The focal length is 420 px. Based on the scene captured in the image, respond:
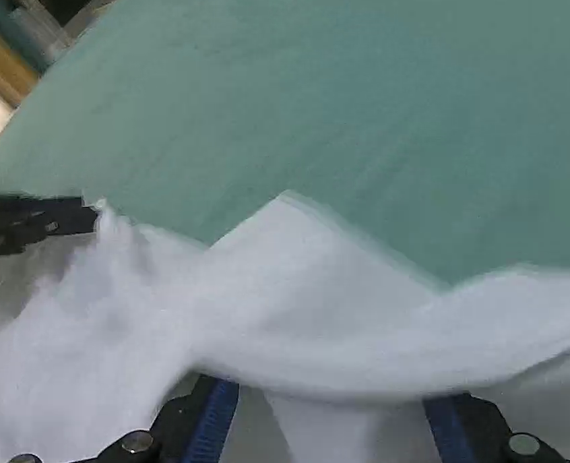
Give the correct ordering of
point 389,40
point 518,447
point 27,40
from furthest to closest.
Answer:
point 27,40, point 389,40, point 518,447

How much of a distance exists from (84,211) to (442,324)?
0.795ft

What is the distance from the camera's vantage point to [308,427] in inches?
5.50

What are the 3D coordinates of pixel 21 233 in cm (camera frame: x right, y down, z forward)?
(-17.4, -0.2, 23.2)

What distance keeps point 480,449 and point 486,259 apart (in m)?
0.091

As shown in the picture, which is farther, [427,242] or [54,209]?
[54,209]

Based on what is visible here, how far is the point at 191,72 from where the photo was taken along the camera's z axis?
1.136ft

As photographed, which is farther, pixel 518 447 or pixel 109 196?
pixel 109 196

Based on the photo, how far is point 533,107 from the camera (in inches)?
6.72

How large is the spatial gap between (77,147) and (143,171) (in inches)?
6.02

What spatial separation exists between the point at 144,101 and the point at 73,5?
61.66 inches

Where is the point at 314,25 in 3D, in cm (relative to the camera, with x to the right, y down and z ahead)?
(1.9, -16.2, 29.6)

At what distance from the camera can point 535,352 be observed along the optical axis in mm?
108

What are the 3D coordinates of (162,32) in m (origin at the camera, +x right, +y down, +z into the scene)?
(-0.158, -0.248, 0.459)

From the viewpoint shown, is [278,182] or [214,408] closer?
[214,408]

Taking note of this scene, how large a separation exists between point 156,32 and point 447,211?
0.454 meters

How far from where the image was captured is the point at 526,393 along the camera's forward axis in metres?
0.109

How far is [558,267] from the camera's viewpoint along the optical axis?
130mm

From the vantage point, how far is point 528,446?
65 mm

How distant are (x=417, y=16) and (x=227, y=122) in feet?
0.493

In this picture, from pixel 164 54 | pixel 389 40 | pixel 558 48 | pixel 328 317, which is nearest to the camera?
pixel 328 317

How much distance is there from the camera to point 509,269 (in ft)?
0.457

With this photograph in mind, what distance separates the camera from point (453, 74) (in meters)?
0.204
